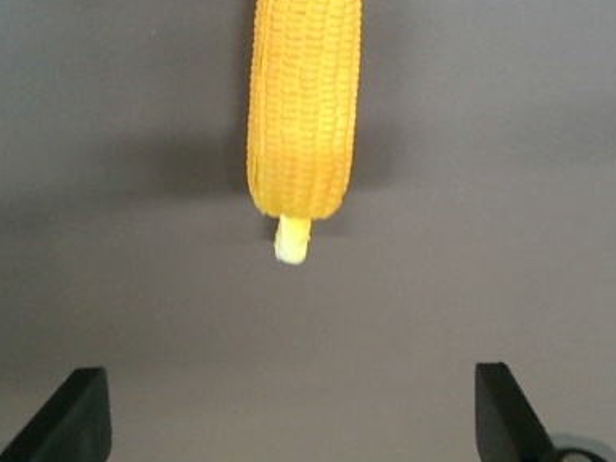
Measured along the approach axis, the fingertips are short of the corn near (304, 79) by 10.5 cm.
